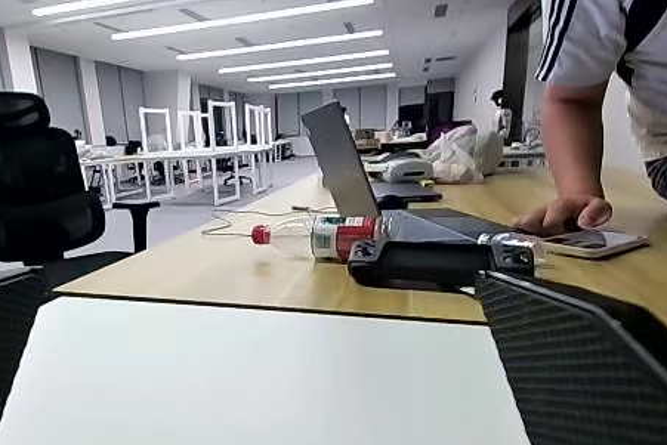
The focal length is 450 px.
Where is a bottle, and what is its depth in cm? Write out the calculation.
Location: (348, 231)
Opposite edges: (315, 258), (316, 217)
Span in pixels = √((316 - 315)² + (258 - 217)²) = 41 px
Real span ≈ 6.2 cm
Depth = focal length × real span / span in pixels = 450 × 6.2 / 41 = 68.0 cm
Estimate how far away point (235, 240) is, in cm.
87.8
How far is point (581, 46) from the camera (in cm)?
77.9
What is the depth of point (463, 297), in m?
0.50
